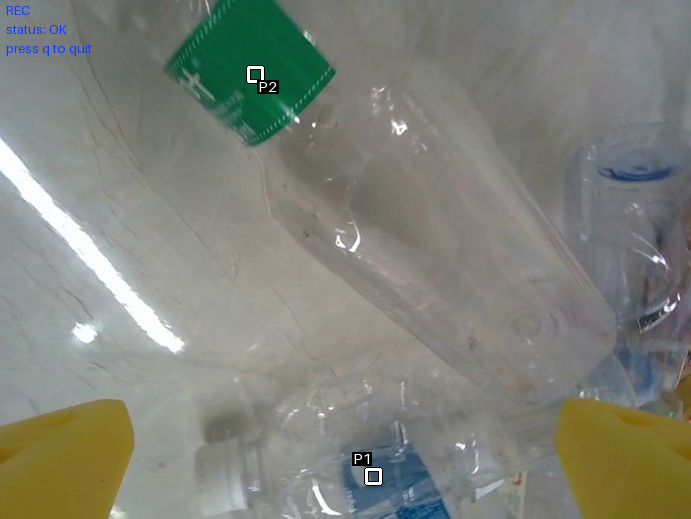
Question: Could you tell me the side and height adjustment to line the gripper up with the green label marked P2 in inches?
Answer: 0.7 to the left, then 2.7 up

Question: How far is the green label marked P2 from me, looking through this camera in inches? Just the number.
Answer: 3.5

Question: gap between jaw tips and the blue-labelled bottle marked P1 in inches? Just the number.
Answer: 6.5

